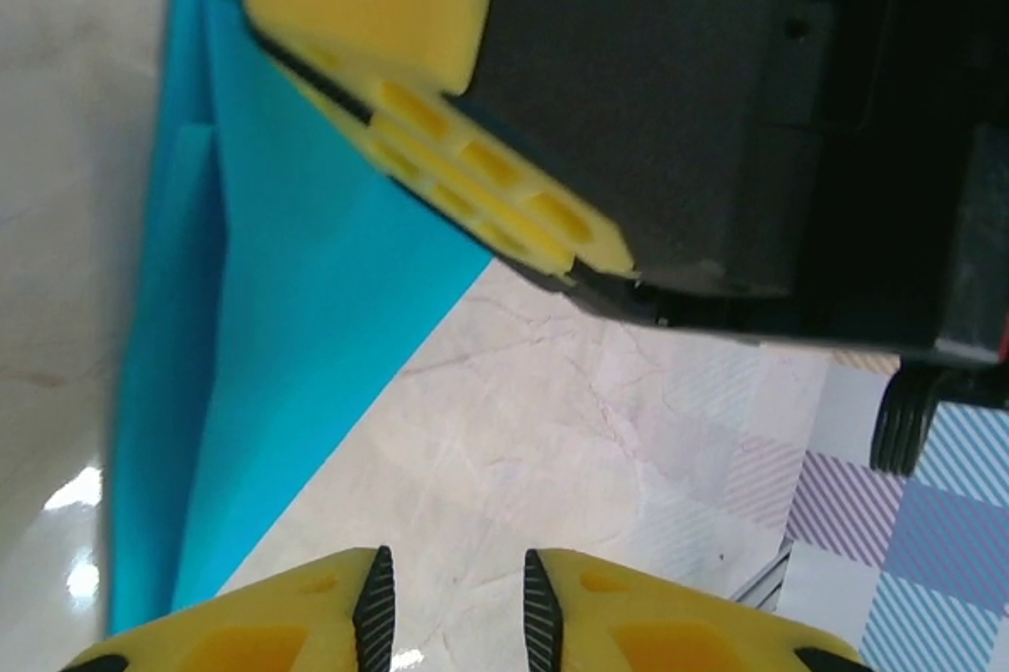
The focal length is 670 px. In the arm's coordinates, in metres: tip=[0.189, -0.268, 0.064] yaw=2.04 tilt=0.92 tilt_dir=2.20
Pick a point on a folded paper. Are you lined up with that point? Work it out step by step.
Folded paper: at (274, 310)
Going straight down, the gripper lands at: (249, 476)
Offset right in the picture: about 0.009 m
Offset up in the picture: about 0.029 m
Picture right, in the arm's axes = (cos(yaw), sin(yaw)) = (cos(2.04), sin(2.04)) = (-0.452, 0.892)
Picture up, in the arm's axes = (-sin(yaw), cos(yaw)) = (-0.892, -0.452)
Move = offset right * picture right + offset up * picture up = 0.009 * (-0.452, 0.892) + 0.029 * (-0.892, -0.452) = (-0.030, -0.005) m
Goal = tip + move = (0.189, -0.268) + (-0.030, -0.005) = (0.159, -0.273) m
Length of the move = sqrt((-0.030)^2 + (-0.005)^2) = 0.030 m
Lined up (within 0.02 m)? 0.030 >= 0.02, so no
